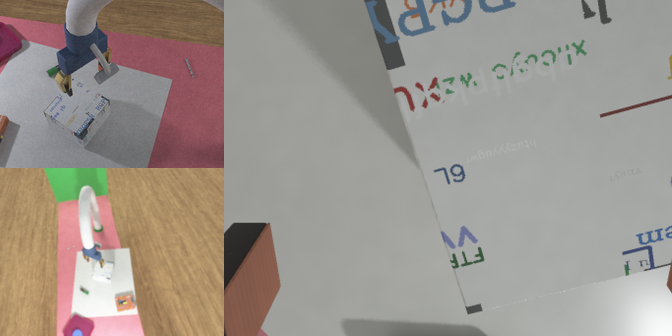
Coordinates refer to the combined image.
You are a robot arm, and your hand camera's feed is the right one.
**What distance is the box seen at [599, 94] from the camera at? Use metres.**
0.156 m

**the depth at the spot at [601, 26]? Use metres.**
0.147 m

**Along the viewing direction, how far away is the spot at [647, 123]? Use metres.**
0.161 m

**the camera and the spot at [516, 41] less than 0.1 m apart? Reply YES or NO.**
NO

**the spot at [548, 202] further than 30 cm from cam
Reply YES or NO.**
NO

